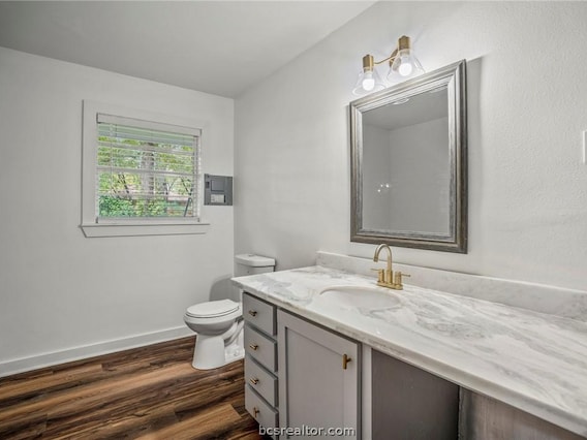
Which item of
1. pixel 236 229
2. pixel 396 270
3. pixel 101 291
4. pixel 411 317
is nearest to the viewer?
pixel 411 317

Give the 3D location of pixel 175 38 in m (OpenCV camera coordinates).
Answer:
(-0.80, -1.24, 2.17)

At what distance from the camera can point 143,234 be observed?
9.26 ft

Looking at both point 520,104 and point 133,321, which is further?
point 133,321

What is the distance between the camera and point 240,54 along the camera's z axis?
2.37m

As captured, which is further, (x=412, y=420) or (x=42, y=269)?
(x=42, y=269)

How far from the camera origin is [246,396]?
1779mm

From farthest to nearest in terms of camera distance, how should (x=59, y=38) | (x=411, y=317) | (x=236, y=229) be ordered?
(x=236, y=229)
(x=59, y=38)
(x=411, y=317)

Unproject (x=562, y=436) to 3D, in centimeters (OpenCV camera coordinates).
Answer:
(88, 70, 98)

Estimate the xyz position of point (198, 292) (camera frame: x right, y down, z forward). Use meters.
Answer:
(-0.92, 0.71, 3.10)

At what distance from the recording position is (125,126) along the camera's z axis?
109 inches

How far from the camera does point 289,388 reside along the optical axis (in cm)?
139

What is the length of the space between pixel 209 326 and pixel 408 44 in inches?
82.9

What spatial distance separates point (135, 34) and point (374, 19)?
5.09 feet

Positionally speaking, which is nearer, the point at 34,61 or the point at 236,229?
the point at 34,61

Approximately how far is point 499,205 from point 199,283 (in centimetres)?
265

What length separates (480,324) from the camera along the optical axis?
1.00m

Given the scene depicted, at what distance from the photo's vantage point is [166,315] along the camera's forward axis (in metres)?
2.94

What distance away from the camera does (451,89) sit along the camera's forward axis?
1.39 meters

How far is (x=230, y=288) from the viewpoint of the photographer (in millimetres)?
3254

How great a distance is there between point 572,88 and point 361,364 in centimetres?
120

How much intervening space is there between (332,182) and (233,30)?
1.18 metres

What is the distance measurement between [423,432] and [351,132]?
151cm
